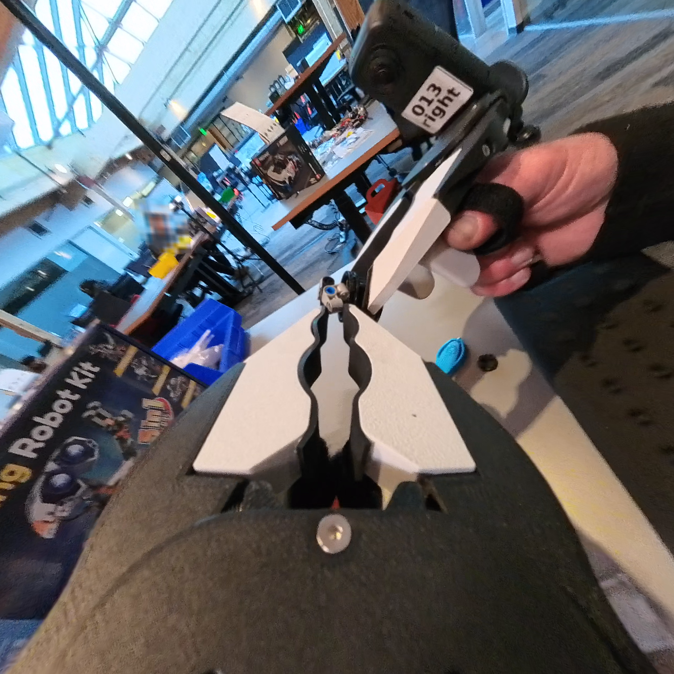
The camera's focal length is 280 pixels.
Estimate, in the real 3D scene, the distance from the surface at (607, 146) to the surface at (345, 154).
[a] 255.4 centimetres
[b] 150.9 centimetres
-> b
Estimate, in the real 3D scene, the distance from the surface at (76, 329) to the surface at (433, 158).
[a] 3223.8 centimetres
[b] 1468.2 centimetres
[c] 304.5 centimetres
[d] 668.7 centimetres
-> d
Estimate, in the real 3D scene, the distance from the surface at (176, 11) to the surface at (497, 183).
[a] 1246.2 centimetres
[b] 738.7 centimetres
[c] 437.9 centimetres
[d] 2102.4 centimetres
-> b
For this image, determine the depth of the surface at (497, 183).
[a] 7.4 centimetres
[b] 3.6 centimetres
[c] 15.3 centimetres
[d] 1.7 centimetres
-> c
